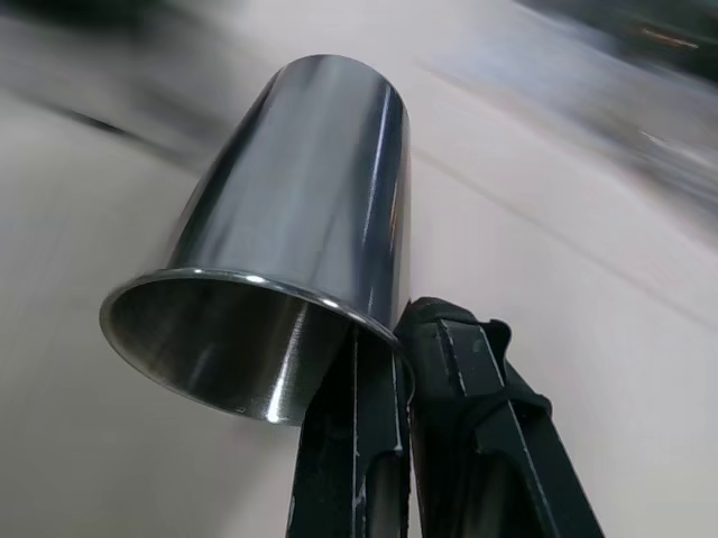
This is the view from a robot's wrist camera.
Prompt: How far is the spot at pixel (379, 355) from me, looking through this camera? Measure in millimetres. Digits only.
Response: 69

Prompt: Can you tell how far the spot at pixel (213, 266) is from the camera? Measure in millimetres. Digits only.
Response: 68

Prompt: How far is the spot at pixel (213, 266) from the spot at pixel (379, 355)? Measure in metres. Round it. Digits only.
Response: 0.03

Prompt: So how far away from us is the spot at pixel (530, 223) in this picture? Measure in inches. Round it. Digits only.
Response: 11

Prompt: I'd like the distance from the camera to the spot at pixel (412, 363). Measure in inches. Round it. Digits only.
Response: 3

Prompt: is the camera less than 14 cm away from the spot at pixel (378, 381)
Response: yes

